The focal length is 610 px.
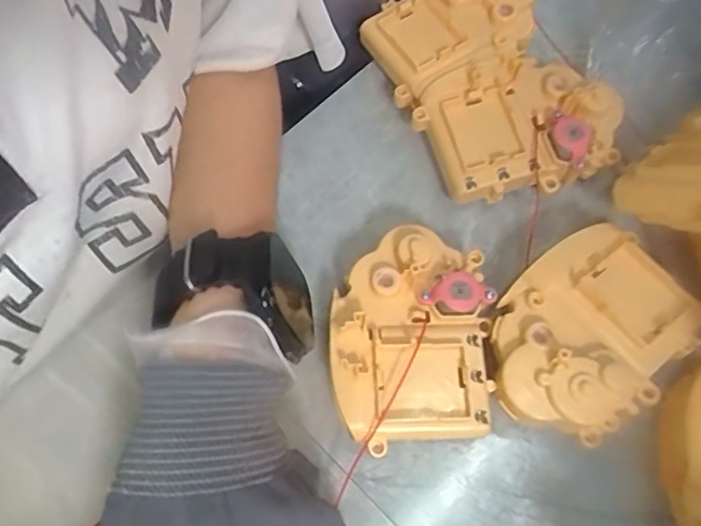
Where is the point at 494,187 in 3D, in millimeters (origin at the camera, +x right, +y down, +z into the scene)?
(72, -38, 305)

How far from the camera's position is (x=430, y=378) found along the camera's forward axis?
10.37 inches

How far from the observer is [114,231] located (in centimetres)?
26.1

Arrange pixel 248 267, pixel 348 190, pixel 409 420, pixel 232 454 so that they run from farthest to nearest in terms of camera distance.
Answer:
pixel 348 190, pixel 409 420, pixel 248 267, pixel 232 454

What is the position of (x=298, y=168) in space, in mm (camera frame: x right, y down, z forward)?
(-29, -52, 333)

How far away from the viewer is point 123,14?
203 mm

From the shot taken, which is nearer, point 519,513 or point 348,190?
point 519,513

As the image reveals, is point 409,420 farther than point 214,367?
Yes

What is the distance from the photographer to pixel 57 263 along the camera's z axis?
0.233 metres

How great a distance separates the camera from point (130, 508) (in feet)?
0.615

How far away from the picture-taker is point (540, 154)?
308mm

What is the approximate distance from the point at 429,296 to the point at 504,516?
10.2 cm

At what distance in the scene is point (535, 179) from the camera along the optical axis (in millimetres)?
309

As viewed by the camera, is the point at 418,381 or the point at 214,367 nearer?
the point at 214,367

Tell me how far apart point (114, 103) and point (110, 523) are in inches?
5.61

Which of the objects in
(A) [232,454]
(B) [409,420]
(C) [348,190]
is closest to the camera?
(A) [232,454]

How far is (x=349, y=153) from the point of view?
339 millimetres

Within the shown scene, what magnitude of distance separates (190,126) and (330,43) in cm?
10.4

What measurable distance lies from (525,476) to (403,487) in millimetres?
55

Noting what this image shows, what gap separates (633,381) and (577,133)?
0.119 metres

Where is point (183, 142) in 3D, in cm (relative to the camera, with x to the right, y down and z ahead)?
(-7.1, -5.1, 25.5)

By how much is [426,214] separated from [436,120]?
0.049m

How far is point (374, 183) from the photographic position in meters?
0.332
